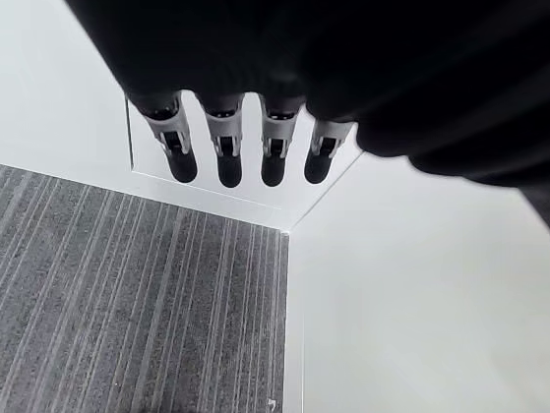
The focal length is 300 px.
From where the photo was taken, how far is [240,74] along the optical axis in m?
0.079

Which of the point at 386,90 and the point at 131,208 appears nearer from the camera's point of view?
the point at 386,90

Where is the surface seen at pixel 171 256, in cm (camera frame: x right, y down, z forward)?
(-22.9, 10.8, 65.7)

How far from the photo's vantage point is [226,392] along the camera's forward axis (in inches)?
22.48

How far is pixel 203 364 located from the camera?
0.581m

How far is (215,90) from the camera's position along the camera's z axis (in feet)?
0.292

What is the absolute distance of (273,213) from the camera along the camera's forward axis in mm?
712

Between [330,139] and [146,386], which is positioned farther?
[146,386]

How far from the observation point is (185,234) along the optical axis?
0.689m

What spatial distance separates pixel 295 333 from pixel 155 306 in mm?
289

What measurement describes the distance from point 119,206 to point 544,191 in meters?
0.729

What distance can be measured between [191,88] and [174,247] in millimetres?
627

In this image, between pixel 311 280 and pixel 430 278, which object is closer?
pixel 430 278

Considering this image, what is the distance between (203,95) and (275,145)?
0.193ft

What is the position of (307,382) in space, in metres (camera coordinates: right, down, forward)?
(0.055, 0.301, 0.510)

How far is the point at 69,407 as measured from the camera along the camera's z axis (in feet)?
1.620

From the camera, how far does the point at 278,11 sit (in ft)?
0.197
